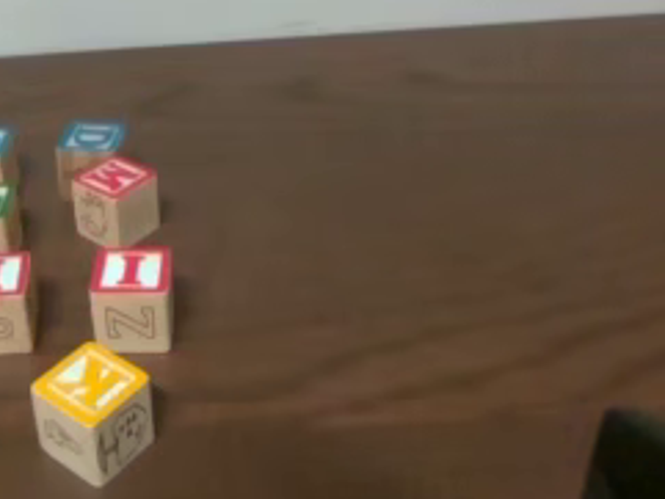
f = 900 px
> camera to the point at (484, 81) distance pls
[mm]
About 573 mm.
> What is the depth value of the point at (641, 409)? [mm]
It's about 355 mm away.
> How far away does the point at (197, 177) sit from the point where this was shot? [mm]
It's 467 mm away.
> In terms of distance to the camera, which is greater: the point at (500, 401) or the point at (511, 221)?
The point at (511, 221) sits farther back.
